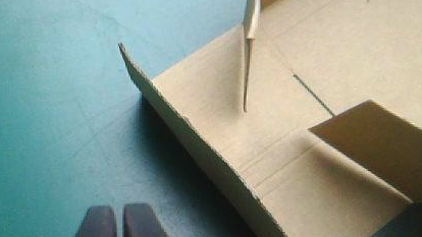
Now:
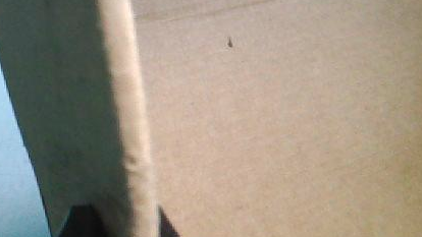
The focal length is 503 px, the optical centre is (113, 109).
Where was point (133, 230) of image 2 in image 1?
moved
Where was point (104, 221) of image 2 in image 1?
on the gripper
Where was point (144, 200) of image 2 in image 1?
moved
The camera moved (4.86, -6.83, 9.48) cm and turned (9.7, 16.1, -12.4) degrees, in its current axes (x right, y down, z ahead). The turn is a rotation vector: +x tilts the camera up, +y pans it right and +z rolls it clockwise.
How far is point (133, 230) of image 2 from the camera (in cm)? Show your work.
In image 1: it moved, so can't triangulate
Depth ≈ 9.0 cm
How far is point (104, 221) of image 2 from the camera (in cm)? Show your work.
In image 1: it moves with the camera, so can't triangulate
Depth ≈ 10.4 cm
